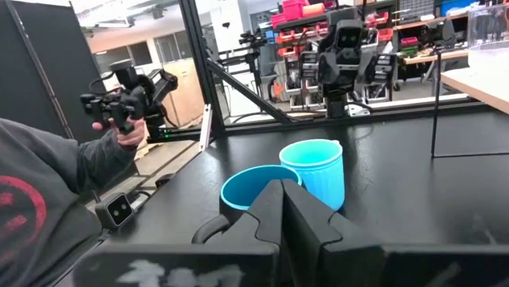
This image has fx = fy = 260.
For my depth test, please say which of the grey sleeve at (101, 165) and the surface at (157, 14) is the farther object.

surface at (157, 14)

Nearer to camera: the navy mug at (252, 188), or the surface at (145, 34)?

navy mug at (252, 188)

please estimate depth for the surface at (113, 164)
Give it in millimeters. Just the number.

599

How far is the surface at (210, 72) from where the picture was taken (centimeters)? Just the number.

77.2

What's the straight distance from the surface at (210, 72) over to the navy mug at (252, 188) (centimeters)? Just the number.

54.7

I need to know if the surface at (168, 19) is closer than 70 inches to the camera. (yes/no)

no

